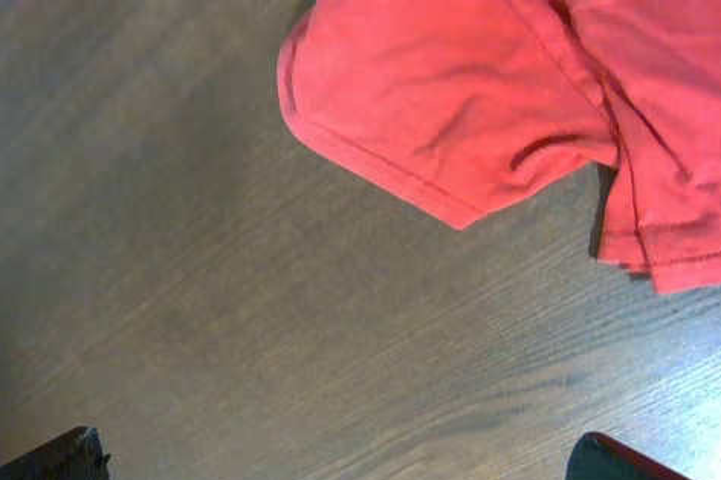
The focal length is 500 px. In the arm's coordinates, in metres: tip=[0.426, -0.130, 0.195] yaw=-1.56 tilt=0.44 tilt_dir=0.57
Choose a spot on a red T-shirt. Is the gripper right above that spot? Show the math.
Red T-shirt: pixel (463, 92)
Spot straight below the gripper: (423, 314)
Gap right in the image ~ 0.021 m
Gap up in the image ~ 0.125 m
Image right, in the arm's axes = (cos(yaw), sin(yaw)) = (cos(-1.56), sin(-1.56)) = (0.011, -1.000)
Image up, in the arm's axes = (-sin(yaw), cos(yaw)) = (1.000, 0.011)
Move = gap right * image right + gap up * image up = 0.021 * (0.011, -1.000) + 0.125 * (1.000, 0.011) = (0.125, -0.020) m
Goal = tip + move = (0.426, -0.130) + (0.125, -0.020) = (0.551, -0.150) m
Distance to move = sqrt(0.125**2 + (-0.020)**2) = 0.127 m
Lined up (within 0.02 m)? 0.127 >= 0.02, so no
